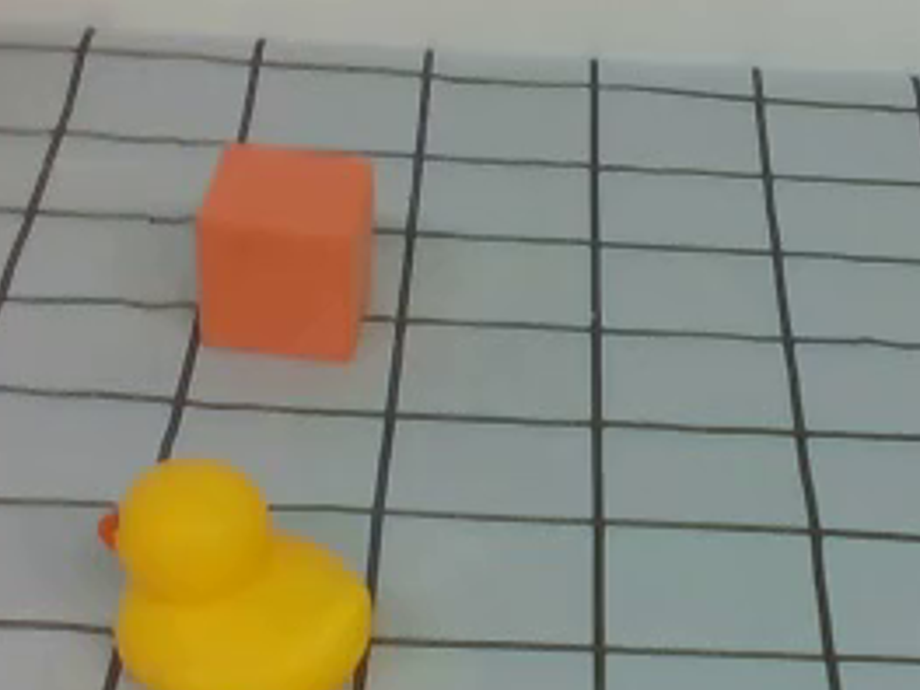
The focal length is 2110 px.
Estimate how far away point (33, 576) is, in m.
0.417
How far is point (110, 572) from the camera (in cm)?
42.0
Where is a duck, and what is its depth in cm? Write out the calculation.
Pixel: (239, 614)
Opposite edges: (144, 688), (282, 534)
Size in pixels = √((282 - 144)² + (688 - 534)²) = 207 px
True size ≈ 3.8 cm
Distance from the camera = focal length · true size / size in pixels = 2110 · 3.8 / 207 = 38.7 cm
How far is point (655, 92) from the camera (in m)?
0.580
